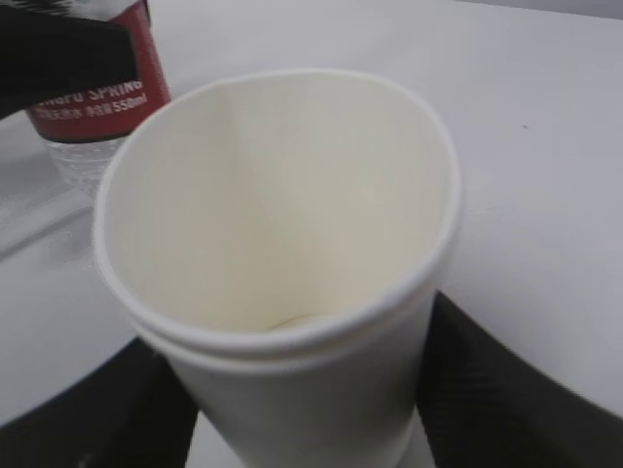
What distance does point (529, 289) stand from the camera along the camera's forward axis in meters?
0.167

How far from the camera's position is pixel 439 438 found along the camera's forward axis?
0.099 meters

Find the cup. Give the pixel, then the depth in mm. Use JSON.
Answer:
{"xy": [283, 253], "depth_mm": 142}

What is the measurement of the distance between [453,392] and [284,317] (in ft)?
0.245

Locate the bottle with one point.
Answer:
[92,93]

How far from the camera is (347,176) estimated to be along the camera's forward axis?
120 millimetres

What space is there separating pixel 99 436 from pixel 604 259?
17.0 cm

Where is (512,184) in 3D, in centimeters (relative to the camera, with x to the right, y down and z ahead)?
(8.8, -1.4, 21.3)

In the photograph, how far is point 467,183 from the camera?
0.219 m

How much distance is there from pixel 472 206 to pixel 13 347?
0.193m

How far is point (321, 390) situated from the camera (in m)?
0.078

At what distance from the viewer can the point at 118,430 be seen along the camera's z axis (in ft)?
0.219

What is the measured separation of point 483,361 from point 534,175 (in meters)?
0.154

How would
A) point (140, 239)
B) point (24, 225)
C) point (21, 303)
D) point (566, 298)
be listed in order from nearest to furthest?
point (140, 239) → point (566, 298) → point (21, 303) → point (24, 225)

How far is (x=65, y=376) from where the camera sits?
0.559 feet

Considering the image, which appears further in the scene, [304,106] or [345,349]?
[304,106]

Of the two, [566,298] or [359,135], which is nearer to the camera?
[359,135]

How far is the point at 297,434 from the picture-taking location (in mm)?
90

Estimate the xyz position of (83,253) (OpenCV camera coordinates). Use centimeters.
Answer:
(-10.9, 1.7, 22.7)
